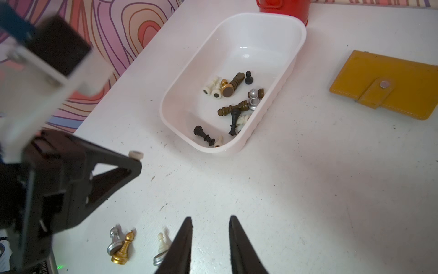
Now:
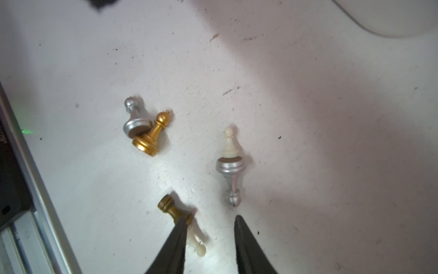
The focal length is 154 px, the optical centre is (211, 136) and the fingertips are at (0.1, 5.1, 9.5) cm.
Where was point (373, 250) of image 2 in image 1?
out of view
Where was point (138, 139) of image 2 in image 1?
[113, 256]
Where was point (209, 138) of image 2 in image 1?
[155, 241]
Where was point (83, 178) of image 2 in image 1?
out of view
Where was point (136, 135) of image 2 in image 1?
[113, 254]
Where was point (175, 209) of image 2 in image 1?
out of view
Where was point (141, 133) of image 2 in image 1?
[116, 251]
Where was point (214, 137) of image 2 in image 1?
[157, 239]
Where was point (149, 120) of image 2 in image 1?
[121, 241]
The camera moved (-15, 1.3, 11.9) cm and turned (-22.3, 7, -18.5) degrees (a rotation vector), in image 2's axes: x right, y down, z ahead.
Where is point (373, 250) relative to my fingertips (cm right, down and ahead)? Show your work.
In image 1: out of view, so can't triangulate
Depth ≈ 12.1 cm
Right of the camera ≈ 12.8 cm
Down from the camera ≈ 8.4 cm
From the fingertips = (right, down, depth) − fingertips = (12.8, 8.4, 12.1) − (0.1, 5.1, 9.5) = (12.7, 3.3, 2.6) cm
Between the fingers? no
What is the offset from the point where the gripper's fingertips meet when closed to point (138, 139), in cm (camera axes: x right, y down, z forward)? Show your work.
In image 1: (113, 256)
Lens distortion: small
Without the rotation = (113, 256) rotated by (22.3, -7, 18.5) degrees = (81, 152)
Parallax in x = 81 − 138 = -57 px
Pixels from centre = 81 − 211 = -130 px
Depth = (focal length × move right − pixels from centre × move ahead) ÷ parallax = (154 × (-15) − (-130) × 11.9) ÷ (-57) = (-2310 − (-1547)) ÷ (-57) = -763 ÷ (-57) = 13.4 cm
Right of the camera = (x − centre x) × depth ÷ focal length = (138 − 211) × 13.4 ÷ 154 = -6.4 cm
Down from the camera = (y − centre y) × depth ÷ focal length = (139 − 136) × 13.4 ÷ 154 = 0.3 cm
From the fingertips = (right, down, depth) − fingertips = (-6.4, 0.3, 13.4) − (0.1, 5.1, 9.5) = (-6.5, -4.8, 3.9) cm
Between the fingers? no
